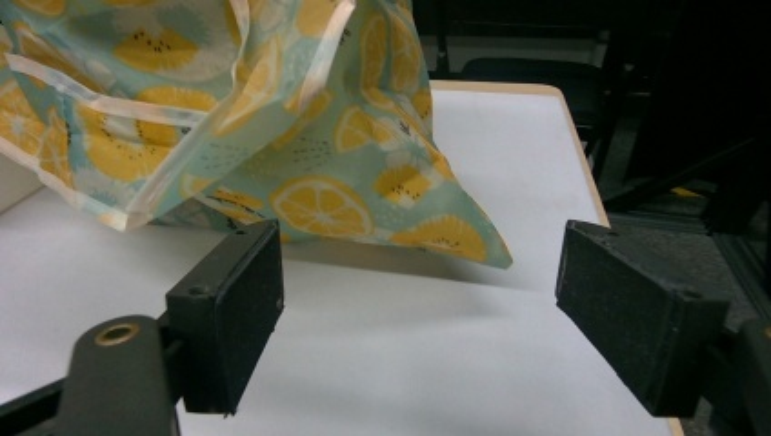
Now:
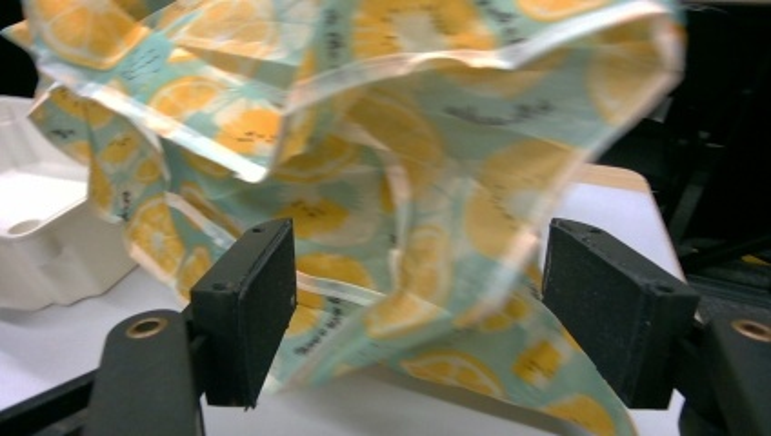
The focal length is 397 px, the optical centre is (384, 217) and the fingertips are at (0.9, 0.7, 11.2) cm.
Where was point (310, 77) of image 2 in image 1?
out of view
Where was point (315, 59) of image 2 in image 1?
out of view
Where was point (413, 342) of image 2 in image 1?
[256, 142]
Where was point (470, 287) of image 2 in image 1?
[296, 69]
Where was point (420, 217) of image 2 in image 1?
[263, 33]
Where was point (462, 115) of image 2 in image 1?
out of view
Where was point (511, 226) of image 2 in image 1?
[334, 5]
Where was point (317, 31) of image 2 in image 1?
out of view
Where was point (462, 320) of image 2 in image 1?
[291, 101]
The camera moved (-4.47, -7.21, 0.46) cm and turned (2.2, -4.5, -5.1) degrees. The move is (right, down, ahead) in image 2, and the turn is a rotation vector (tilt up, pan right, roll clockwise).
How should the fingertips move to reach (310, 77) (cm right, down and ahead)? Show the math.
Match in image 1: out of view, so can't triangulate
Estimated depth ~ 12.7 cm
Right of the camera = (x - centre x) * depth / focal length = (310 - 384) * 12.7 / 397 = -2.4 cm
Down from the camera = (y - centre y) * depth / focal length = (77 - 217) * 12.7 / 397 = -4.5 cm
Offset = (right, down, depth) - fingertips = (-2.4, -4.5, 12.7) - (0.9, 0.7, 11.2) = (-3.3, -5.2, 1.5) cm
Would the fingertips close on that exact spot? no
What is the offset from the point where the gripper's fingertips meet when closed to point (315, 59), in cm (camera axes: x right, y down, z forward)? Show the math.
Match in image 1: out of view, so can't triangulate
Estimated depth ~ 12.6 cm
Right of the camera = (x - centre x) * depth / focal length = (315 - 384) * 12.6 / 397 = -2.2 cm
Down from the camera = (y - centre y) * depth / focal length = (59 - 217) * 12.6 / 397 = -5.0 cm
Offset = (right, down, depth) - fingertips = (-2.2, -5.0, 12.6) - (0.9, 0.7, 11.2) = (-3.1, -5.7, 1.4) cm
Would the fingertips close on that exact spot? no
